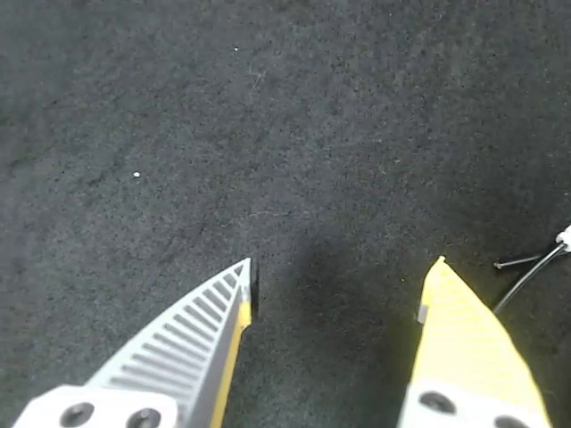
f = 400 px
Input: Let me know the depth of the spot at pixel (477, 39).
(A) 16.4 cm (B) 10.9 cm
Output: (A) 16.4 cm
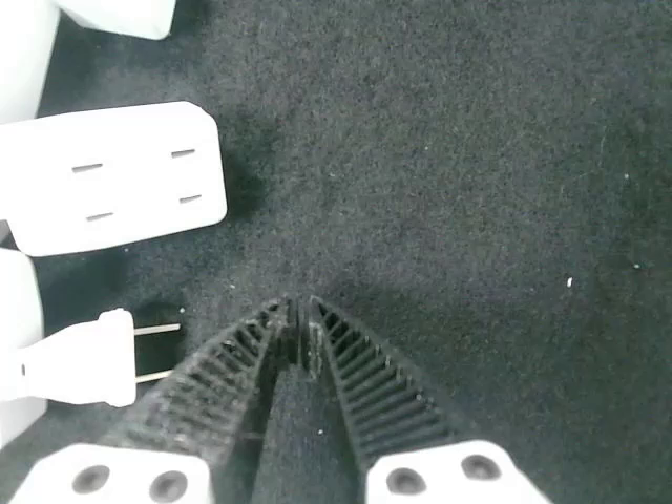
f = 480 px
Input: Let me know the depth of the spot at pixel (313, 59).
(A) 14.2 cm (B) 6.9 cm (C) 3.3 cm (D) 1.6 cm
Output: (A) 14.2 cm
